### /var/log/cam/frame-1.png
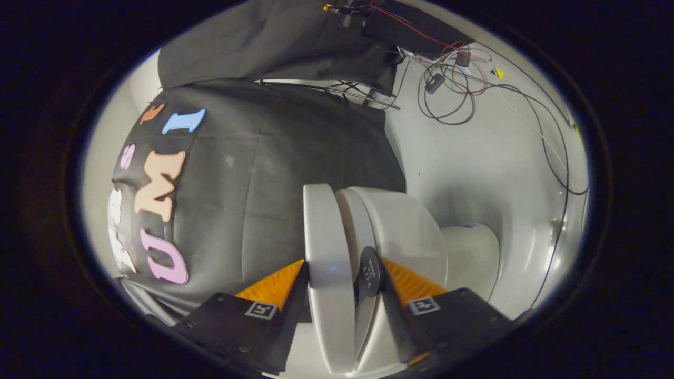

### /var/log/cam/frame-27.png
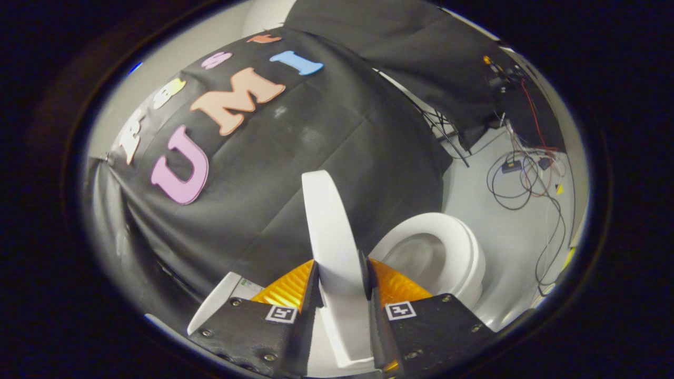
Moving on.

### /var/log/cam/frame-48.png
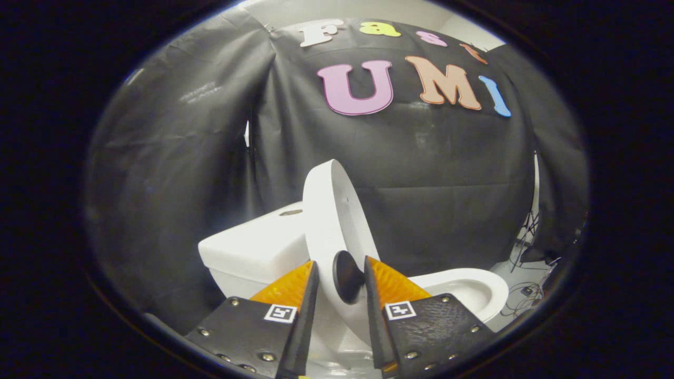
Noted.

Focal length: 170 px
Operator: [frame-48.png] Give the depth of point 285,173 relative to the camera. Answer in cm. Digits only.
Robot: 64.9
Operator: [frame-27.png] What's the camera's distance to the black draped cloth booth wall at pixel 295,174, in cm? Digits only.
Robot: 62.6
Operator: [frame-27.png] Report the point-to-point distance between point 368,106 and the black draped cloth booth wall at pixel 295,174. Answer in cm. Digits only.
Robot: 48.2
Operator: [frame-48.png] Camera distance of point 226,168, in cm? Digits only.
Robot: 50.6
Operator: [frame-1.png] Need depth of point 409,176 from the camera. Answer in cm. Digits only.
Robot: 77.4
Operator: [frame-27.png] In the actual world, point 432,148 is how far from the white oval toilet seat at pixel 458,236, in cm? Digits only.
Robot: 83.4
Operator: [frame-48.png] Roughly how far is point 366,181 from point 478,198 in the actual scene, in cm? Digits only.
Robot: 50.8
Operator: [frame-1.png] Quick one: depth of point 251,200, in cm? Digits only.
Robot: 58.9
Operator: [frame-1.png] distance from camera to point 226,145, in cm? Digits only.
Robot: 58.2
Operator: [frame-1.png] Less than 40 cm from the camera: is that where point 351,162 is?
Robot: no
